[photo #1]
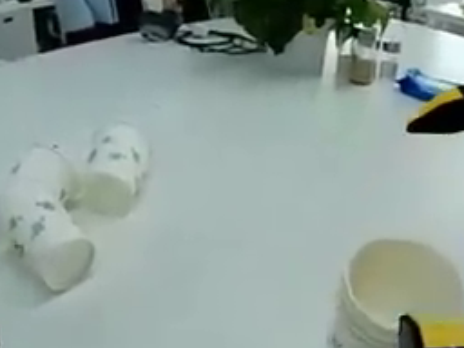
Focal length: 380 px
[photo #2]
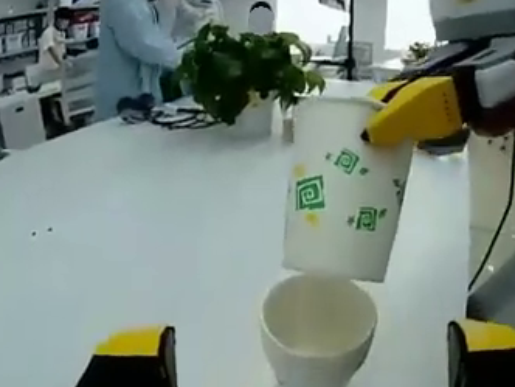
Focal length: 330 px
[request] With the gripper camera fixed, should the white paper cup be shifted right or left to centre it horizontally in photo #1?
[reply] right
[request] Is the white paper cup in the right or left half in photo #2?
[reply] right
